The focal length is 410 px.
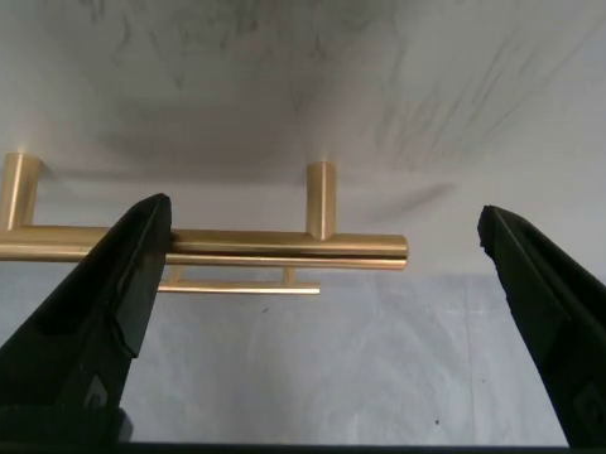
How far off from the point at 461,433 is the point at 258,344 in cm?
28.6

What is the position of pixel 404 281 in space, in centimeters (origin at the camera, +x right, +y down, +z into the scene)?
(13.6, 7.4, 55.6)

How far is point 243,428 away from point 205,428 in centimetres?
4.5

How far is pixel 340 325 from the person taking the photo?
535 mm

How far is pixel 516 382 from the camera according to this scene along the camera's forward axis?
0.55 metres

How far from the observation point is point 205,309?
1.714 feet

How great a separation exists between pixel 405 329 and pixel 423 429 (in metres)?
0.13

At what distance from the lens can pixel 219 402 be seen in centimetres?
50.3

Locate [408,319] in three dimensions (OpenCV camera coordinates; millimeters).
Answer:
(139, 123, 547)

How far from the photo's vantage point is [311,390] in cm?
51.7

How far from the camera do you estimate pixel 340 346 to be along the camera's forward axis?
1.741ft

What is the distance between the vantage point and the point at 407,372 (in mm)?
534

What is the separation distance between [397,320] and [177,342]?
0.28m

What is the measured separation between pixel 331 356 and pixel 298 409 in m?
0.08

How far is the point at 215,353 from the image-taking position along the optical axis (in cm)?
51.3

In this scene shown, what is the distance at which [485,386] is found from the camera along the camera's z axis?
0.54 m

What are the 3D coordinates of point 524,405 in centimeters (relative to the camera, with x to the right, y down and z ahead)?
(29.1, 23.5, 54.3)

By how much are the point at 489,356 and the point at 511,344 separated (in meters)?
0.04
